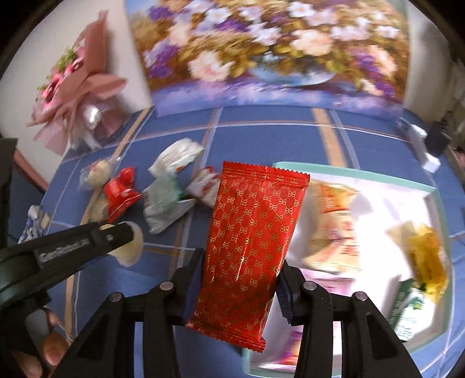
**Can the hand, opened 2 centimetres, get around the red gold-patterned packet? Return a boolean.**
False

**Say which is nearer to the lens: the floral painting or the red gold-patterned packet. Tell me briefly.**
the red gold-patterned packet

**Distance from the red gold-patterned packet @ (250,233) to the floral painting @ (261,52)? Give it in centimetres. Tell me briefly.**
Roughly 33.1 centimetres in a straight line.

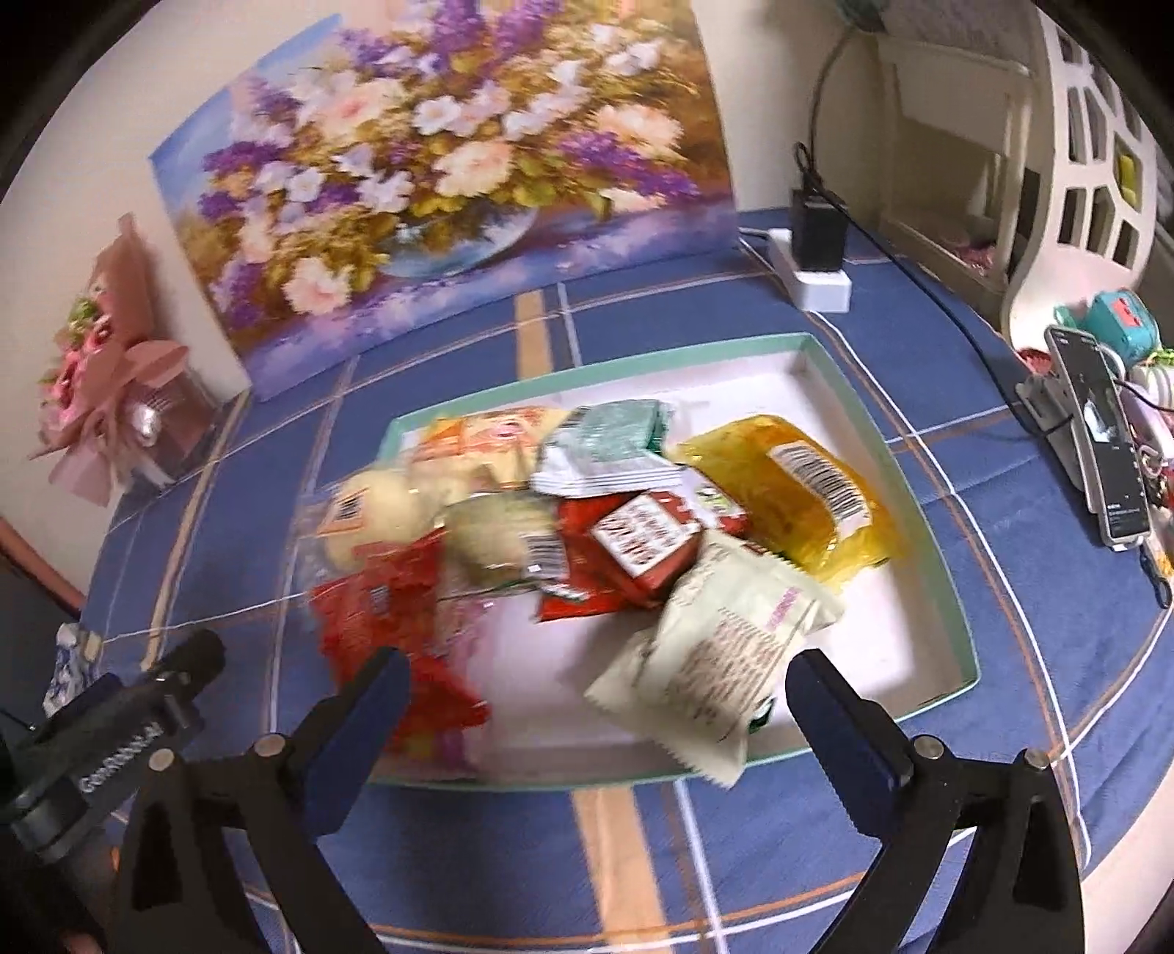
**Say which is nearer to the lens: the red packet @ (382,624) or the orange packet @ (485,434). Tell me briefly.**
the red packet

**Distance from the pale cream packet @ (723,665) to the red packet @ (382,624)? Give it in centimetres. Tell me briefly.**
Roughly 11.9 centimetres in a straight line.

